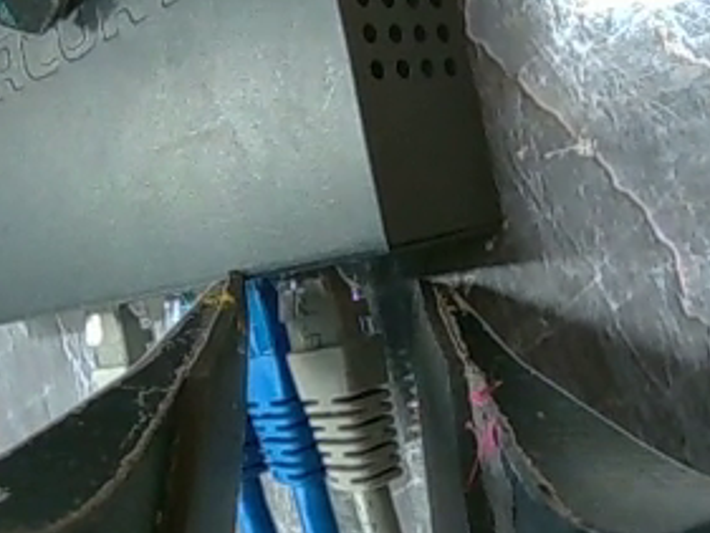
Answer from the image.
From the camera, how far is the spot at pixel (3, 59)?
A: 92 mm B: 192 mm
B
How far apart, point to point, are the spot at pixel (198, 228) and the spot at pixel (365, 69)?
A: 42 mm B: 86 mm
A
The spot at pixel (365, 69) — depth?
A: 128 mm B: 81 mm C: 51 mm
A
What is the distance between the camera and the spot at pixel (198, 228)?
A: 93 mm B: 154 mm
B
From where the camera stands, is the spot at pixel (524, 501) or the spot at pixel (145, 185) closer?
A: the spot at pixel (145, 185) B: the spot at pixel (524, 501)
B
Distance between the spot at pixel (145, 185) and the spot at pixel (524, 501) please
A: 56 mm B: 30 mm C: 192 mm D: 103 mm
D
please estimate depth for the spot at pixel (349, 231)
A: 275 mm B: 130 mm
B
